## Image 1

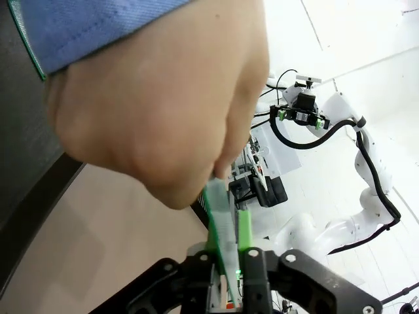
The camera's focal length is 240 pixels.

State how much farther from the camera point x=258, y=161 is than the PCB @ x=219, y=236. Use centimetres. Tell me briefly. 249 cm more distance.
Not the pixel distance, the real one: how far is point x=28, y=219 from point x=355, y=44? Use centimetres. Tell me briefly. I'd say 469 cm.
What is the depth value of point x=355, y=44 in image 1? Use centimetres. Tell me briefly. Looks like 331 cm.
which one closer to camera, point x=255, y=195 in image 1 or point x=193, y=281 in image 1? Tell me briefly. Point x=193, y=281 in image 1 is closest.
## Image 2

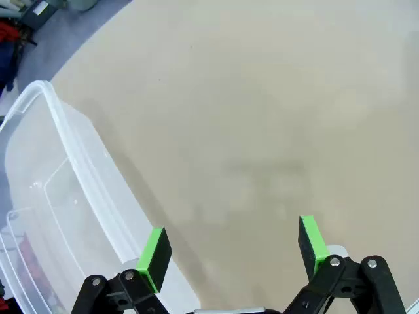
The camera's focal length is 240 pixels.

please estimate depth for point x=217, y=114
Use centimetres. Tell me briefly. 26 cm from the camera.
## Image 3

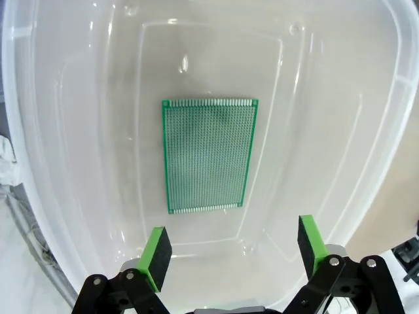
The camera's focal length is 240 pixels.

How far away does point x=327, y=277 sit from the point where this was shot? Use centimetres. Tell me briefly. Point x=327, y=277 sits about 8 cm away.
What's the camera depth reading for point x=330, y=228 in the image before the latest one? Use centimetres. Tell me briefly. Close to 22 cm.
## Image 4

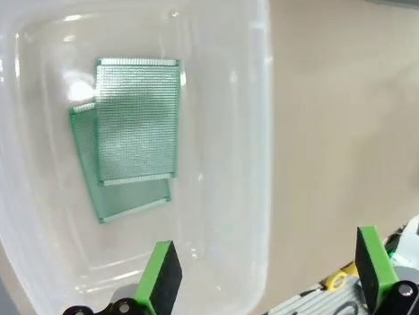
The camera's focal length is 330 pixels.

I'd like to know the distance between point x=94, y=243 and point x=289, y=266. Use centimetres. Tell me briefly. About 31 cm apart.
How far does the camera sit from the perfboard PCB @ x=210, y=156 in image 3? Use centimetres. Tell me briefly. 22 cm from the camera.
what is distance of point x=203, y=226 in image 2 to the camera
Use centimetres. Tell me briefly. Roughly 25 cm.
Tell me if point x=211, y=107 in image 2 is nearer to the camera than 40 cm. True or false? true
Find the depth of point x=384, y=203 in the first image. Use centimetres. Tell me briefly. About 63 cm.
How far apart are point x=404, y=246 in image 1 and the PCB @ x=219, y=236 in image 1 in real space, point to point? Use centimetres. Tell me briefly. Somewhere around 329 cm.
